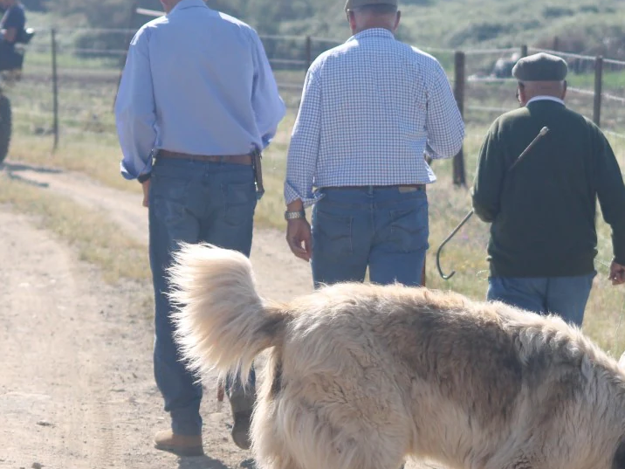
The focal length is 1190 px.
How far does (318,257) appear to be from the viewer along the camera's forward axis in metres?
5.75

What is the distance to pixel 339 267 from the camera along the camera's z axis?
5.71m

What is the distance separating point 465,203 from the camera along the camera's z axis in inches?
520

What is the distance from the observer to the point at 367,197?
18.4ft

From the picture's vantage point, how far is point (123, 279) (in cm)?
1013

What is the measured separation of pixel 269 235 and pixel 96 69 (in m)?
22.8

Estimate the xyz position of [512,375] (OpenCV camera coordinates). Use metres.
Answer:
(0.75, 0.53, 4.46)

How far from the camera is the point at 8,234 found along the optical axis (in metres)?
12.0

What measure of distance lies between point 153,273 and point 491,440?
7.59ft

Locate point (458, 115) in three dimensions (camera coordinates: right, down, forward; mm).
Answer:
(728, -591, 5900)

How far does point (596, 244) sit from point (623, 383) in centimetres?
116

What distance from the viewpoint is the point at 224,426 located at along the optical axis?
676 cm

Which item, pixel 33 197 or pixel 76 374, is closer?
pixel 76 374

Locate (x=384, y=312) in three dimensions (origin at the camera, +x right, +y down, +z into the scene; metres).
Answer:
(0.28, 0.30, 4.56)

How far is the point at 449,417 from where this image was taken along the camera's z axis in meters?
4.48

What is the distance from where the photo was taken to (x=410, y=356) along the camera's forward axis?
14.7 ft

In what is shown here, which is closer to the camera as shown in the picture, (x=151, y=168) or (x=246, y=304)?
(x=246, y=304)

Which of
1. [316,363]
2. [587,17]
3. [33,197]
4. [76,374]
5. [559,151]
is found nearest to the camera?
[316,363]

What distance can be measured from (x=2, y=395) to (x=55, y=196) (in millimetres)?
7011

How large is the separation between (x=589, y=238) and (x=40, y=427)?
3.14 m

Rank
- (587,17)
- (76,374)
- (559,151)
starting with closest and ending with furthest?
(559,151)
(76,374)
(587,17)

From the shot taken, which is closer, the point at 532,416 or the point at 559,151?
the point at 532,416

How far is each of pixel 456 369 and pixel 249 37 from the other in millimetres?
2351
